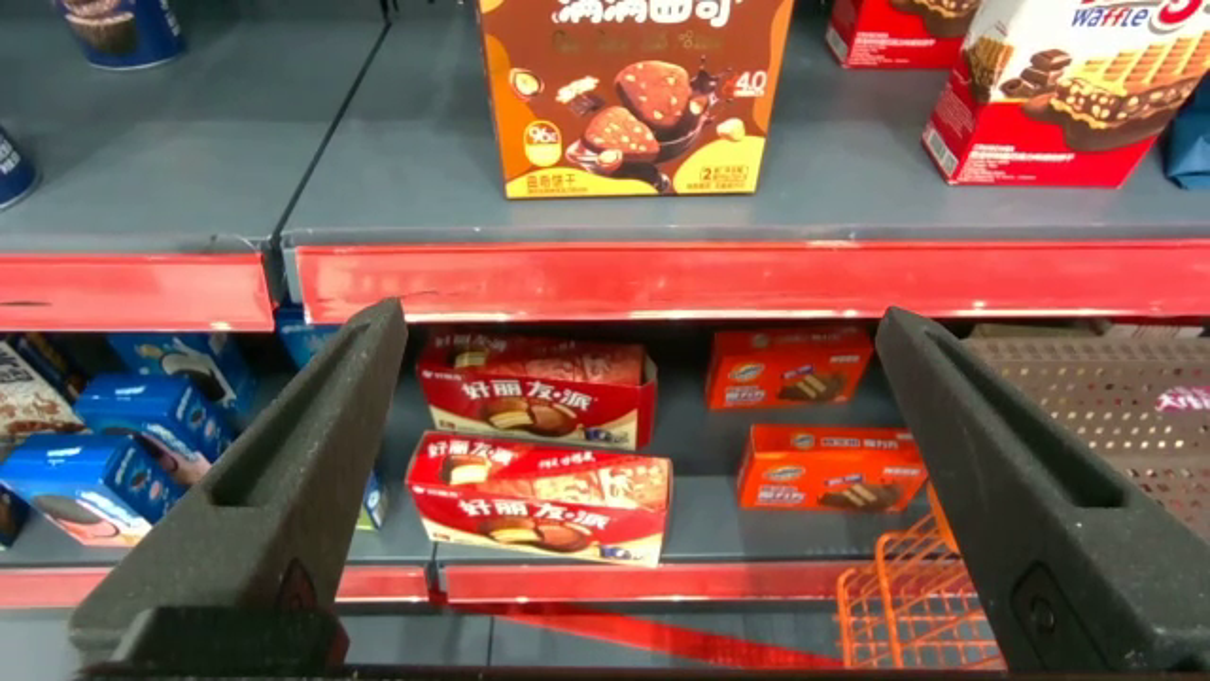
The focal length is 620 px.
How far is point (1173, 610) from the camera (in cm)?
6.2
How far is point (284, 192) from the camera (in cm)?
32.2
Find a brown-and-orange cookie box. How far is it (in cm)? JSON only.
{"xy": [634, 95], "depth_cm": 27.6}
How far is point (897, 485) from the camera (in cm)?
60.0
